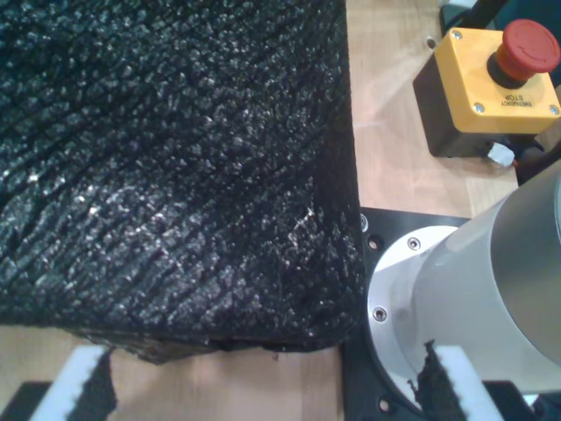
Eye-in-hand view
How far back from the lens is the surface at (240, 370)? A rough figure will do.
30 centimeters.

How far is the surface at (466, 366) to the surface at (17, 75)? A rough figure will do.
22 centimeters.

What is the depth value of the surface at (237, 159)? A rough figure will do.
25 centimeters.

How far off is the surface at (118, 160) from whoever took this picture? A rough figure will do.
23 centimeters.

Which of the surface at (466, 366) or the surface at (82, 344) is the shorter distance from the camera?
The surface at (466, 366).

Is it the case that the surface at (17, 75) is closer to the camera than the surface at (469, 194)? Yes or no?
Yes.

